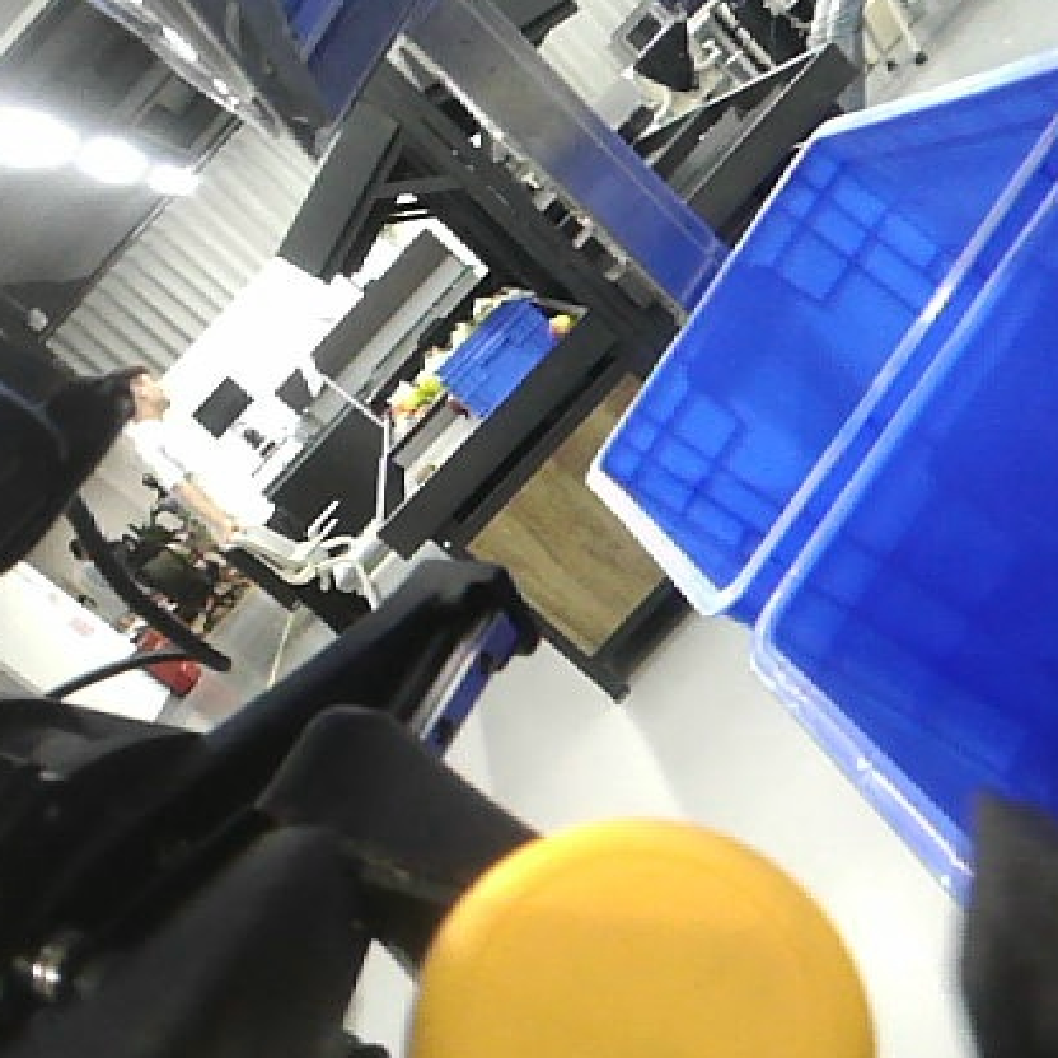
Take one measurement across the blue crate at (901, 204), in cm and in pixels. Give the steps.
Actual span ≈ 31.6 cm
Edges: (658, 557), (992, 74)
Span in the image = √((992 - 658)² + (557 - 74)²) = 587 px
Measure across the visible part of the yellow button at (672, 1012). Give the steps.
Actual span ≈ 3.7 cm
Edges: (415, 1012), (868, 1012)
Span in the image = 868 - 415 = 453 px
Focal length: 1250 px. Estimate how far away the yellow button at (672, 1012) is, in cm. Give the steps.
Depth = focal length × actual span / span in the image = 1250 × 3.7 / 453 = 10.2 cm
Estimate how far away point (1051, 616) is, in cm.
56.1
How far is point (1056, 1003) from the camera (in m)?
0.093
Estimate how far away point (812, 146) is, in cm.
94.1
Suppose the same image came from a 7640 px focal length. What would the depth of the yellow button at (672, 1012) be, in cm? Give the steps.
Depth = focal length × actual span / span in the image = 7640 × 3.7 / 453 = 62.4 cm
